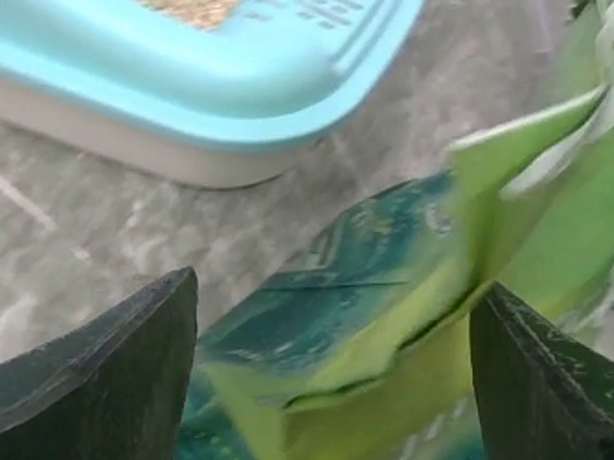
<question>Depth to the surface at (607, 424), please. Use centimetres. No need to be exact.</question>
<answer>Close to 7 centimetres.</answer>
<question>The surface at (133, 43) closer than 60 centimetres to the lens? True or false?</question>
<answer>true</answer>
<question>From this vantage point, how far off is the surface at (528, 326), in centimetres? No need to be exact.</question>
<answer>The camera is 11 centimetres from the surface at (528, 326).</answer>
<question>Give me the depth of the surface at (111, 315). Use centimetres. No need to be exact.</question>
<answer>12 centimetres or so.</answer>
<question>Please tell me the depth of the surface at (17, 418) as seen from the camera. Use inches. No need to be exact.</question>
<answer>I'd estimate 3 inches.</answer>
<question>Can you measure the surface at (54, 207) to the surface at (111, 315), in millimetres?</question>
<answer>~307 millimetres</answer>
